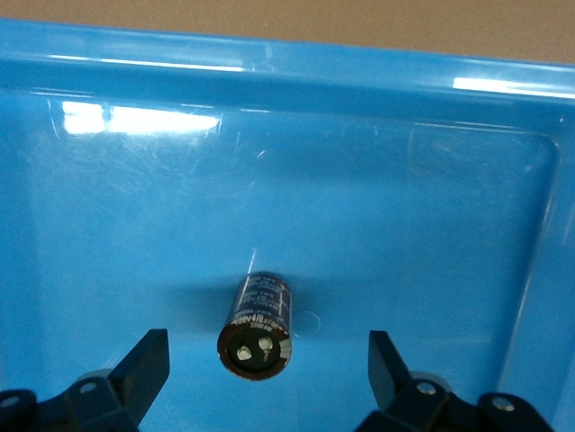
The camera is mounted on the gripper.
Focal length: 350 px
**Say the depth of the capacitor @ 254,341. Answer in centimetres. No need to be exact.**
Approx. 14 cm.

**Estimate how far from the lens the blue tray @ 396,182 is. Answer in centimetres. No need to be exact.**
Approx. 17 cm.

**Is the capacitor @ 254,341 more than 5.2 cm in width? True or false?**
False.

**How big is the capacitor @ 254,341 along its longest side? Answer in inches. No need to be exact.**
Approx. 2 in.

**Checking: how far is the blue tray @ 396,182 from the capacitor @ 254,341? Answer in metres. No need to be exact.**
Approx. 0.10 m.

